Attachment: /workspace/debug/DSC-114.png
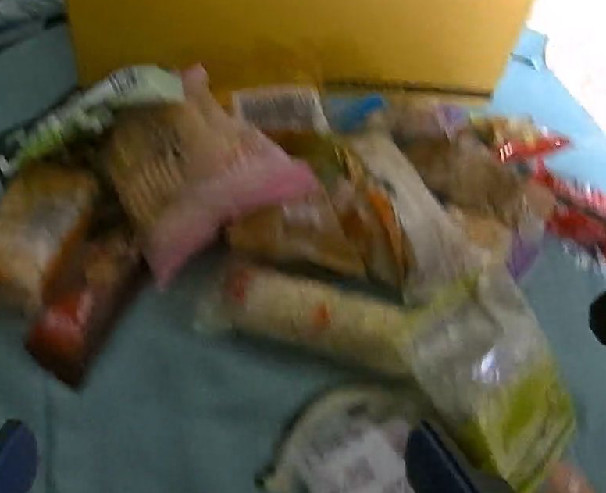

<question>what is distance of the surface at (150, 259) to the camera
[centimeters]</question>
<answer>Approximately 19.5cm.</answer>
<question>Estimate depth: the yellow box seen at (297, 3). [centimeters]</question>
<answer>Approximately 27.1cm.</answer>
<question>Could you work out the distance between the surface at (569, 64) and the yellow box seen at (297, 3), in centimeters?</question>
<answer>Approximately 61.1cm.</answer>
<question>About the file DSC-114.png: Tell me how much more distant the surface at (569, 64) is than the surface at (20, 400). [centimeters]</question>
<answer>Approximately 49.4cm.</answer>
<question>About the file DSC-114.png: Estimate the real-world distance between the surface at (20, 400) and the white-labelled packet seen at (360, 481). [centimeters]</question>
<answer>Approximately 14.1cm.</answer>
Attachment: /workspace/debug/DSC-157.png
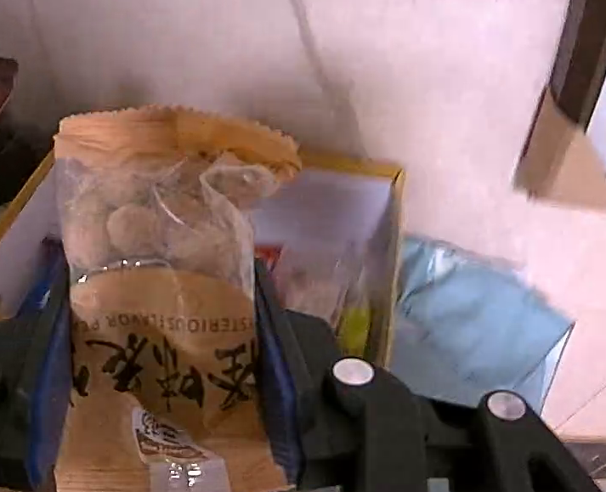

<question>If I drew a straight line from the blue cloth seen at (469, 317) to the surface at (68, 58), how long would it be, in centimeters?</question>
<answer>Approximately 46.0cm.</answer>
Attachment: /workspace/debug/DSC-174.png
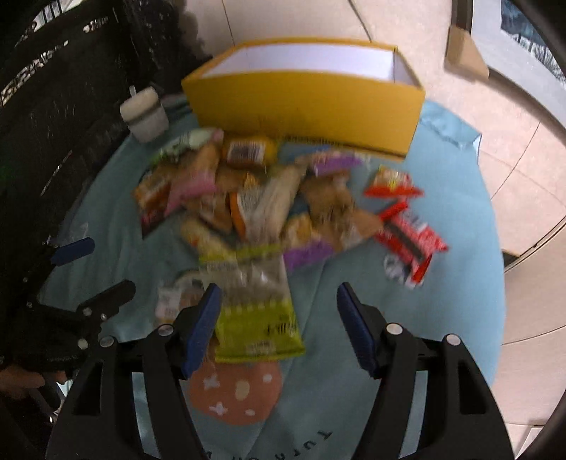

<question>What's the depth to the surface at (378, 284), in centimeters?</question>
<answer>Approximately 18.9cm.</answer>
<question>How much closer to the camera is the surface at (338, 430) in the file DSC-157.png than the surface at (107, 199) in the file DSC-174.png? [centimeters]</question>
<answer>23.6cm.</answer>
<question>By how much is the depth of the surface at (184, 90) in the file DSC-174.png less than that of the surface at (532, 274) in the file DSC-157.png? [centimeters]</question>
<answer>30.1cm.</answer>
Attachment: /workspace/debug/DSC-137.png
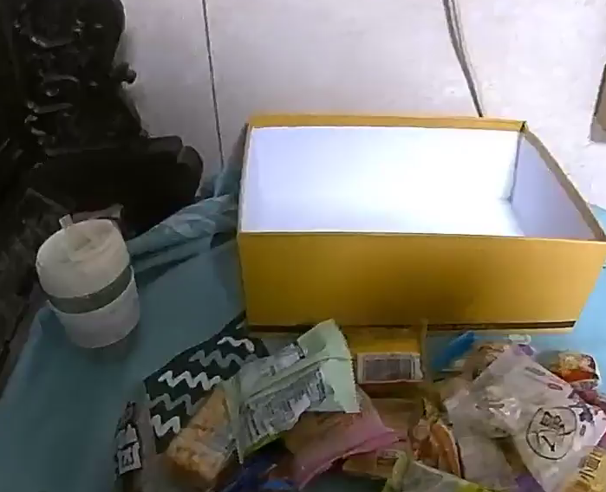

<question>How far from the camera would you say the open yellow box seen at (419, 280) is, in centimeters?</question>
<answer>Approximately 43.5cm.</answer>
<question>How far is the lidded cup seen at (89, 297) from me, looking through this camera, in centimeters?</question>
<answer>Approximately 40.9cm.</answer>
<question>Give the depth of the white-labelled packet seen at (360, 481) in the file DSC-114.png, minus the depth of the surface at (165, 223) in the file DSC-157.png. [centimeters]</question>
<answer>5.1cm.</answer>
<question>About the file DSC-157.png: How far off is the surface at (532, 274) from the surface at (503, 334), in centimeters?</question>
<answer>Approximately 11.6cm.</answer>
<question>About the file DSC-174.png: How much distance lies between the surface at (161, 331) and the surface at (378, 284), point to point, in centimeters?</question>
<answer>Approximately 18.4cm.</answer>
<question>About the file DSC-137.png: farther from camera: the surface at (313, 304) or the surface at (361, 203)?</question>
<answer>The surface at (361, 203).</answer>
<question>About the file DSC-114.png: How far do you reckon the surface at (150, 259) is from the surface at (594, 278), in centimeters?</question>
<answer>Approximately 26.9cm.</answer>
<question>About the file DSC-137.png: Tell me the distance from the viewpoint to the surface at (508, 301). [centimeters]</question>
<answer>Approximately 45.5cm.</answer>
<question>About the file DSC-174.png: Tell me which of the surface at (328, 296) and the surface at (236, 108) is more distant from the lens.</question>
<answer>The surface at (236, 108).</answer>
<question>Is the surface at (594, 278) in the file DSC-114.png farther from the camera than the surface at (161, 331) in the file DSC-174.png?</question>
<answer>Yes.</answer>
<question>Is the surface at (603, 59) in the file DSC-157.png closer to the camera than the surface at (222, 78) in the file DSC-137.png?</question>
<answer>Yes.</answer>
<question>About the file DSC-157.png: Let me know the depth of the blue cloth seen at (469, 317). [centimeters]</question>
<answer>Approximately 47.5cm.</answer>
